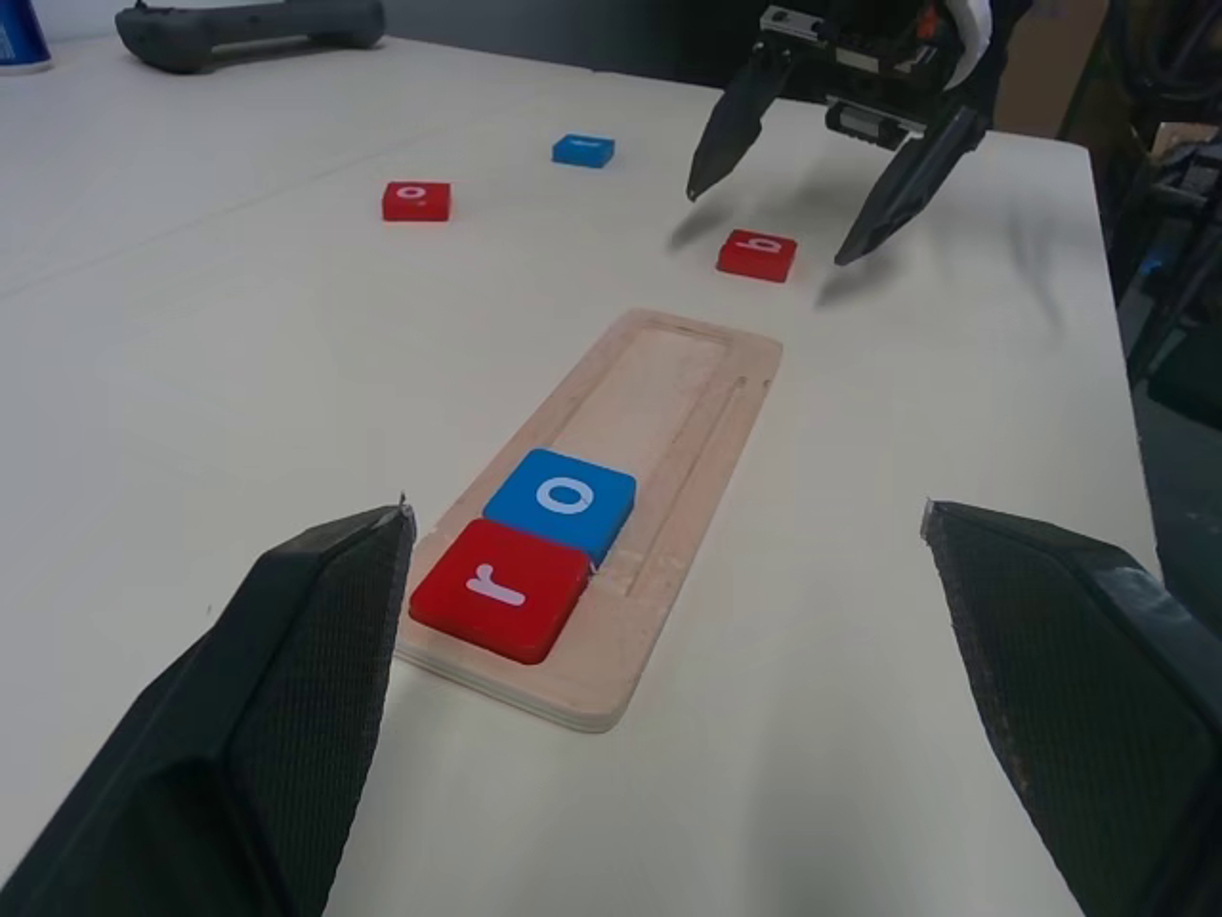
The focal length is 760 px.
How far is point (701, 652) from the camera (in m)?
0.17
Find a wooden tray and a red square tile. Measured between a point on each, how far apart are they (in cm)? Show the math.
Wooden tray: at (659, 405), depth ~ 24.1 cm
Red square tile: at (503, 591), depth ~ 16.5 cm
Difference across the image ~ 5.9 cm
Depth difference = 24.1 - 16.5 = 7.6 cm
Distance = sqrt(difference across the image**2 + depth difference**2) = sqrt(5.9**2 + 7.6**2) = 9.6 cm
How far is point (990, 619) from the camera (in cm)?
8.8
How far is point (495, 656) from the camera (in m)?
0.16
